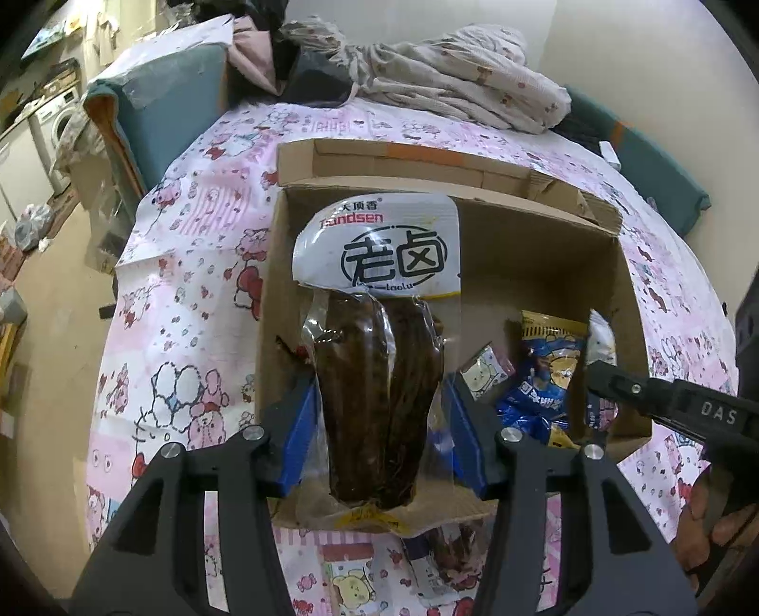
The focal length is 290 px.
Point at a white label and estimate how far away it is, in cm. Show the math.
Pixel: (393, 242)
Edges: (295, 245), (458, 245)
Span in pixels = 458 - 295 = 163 px
Actual span ≈ 7.1 cm
Depth = focal length · actual span / span in pixels = 290 · 7.1 / 163 = 12.6 cm
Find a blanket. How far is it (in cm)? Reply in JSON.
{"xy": [473, 76], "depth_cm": 65.6}
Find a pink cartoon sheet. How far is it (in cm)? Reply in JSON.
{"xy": [178, 371], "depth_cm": 21.2}
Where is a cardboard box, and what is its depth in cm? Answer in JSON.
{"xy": [546, 253], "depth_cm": 22.9}
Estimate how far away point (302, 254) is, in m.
0.121
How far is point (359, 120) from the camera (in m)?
0.602
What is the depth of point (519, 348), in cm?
25.1
